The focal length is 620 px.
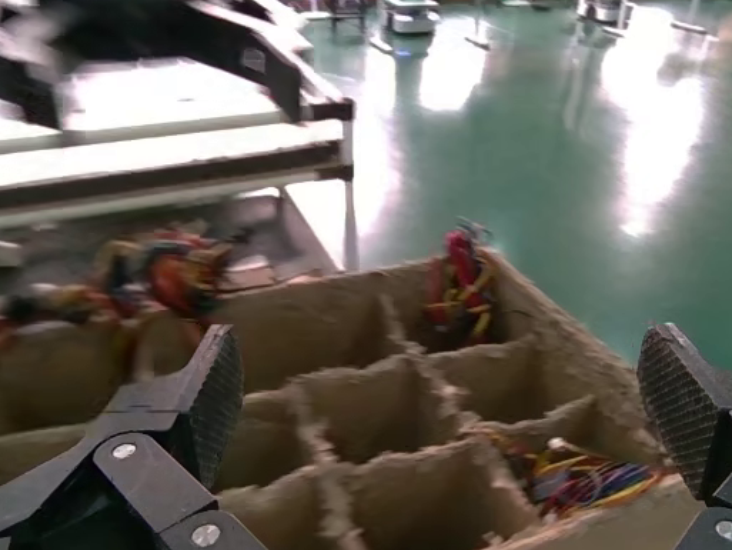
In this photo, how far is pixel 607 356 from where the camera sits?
0.42m

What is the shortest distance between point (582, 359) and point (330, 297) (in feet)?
0.65

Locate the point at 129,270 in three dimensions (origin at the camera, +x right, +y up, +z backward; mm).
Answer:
(-163, 2, -439)

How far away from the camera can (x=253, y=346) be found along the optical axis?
0.49 metres

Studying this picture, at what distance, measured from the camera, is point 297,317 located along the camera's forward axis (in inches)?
19.38

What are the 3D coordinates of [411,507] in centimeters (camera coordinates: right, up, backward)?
(2.8, -14.4, -37.6)

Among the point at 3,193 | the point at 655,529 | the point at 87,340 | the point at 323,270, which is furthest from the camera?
the point at 323,270

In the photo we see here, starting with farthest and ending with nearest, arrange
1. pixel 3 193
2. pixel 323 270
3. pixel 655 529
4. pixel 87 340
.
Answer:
pixel 323 270, pixel 3 193, pixel 87 340, pixel 655 529

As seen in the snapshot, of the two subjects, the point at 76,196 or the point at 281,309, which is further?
the point at 76,196

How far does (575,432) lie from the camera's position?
413mm

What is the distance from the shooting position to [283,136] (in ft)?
3.86

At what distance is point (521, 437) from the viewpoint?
385 mm

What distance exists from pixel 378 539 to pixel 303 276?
113.8 centimetres

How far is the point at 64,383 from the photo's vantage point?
452 millimetres

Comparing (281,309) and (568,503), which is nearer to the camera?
(568,503)

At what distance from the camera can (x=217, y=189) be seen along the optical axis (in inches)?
43.83

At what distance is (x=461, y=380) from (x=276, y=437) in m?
0.14

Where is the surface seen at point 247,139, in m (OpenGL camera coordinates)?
(-0.214, 0.245, -1.159)

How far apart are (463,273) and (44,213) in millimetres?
798

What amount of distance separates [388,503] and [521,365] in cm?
16.1

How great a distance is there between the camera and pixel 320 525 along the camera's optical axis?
361mm

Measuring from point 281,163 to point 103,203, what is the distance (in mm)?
305
